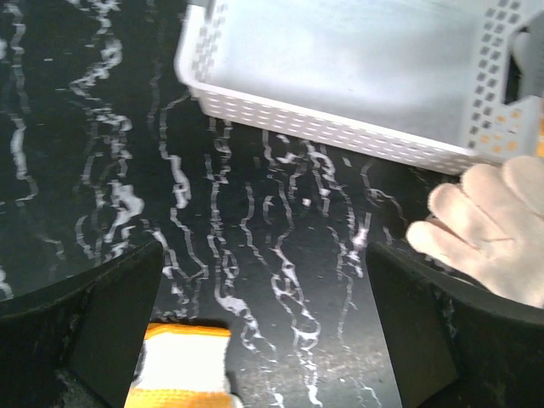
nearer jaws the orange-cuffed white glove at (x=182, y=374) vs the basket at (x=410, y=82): orange-cuffed white glove
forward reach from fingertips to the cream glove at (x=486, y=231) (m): 0.069
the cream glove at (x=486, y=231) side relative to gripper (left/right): right
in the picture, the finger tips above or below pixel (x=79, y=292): above
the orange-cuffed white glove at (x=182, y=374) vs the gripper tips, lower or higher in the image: lower
